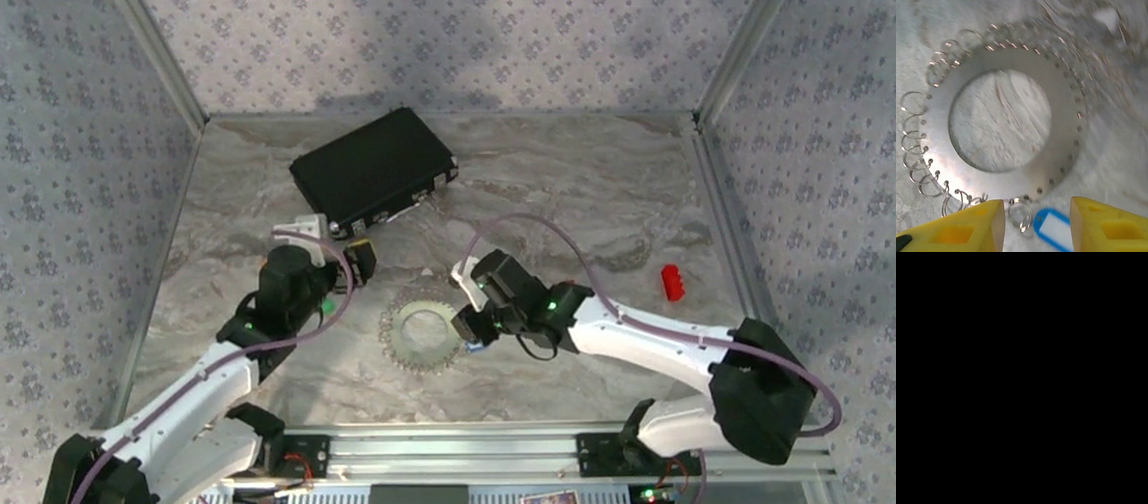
Figure out whether the blue key at (1052,232) lies left or right of the hand.
right

Up-down offset from the TCP line to the blue key at (1052,232), per the wrist camera?
3.0 inches down

What is the projected distance from the fingertips to the blue key at (1052,232) along the approach direction?
2.0 inches

